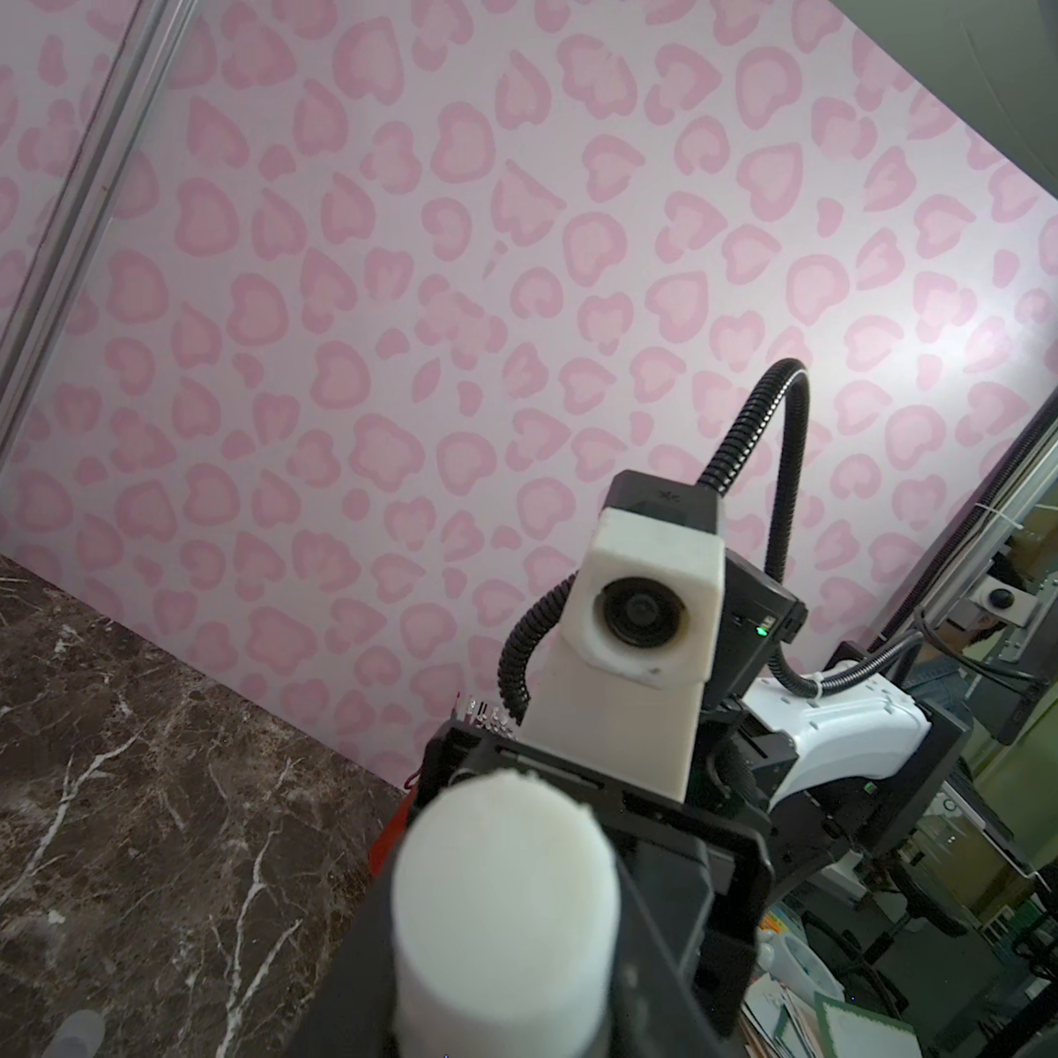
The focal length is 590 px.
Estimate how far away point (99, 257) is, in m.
0.64
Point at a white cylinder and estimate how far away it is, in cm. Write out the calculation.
Pixel: (505, 887)
Opposite edges: (392, 913), (618, 913)
Apparent size = 618 - 392 = 226 px
Real size ~ 2.3 cm
Depth = focal length * real size / apparent size = 590 * 2.3 / 226 = 6.0 cm
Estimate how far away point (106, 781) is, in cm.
51.0
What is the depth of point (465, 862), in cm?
6.3
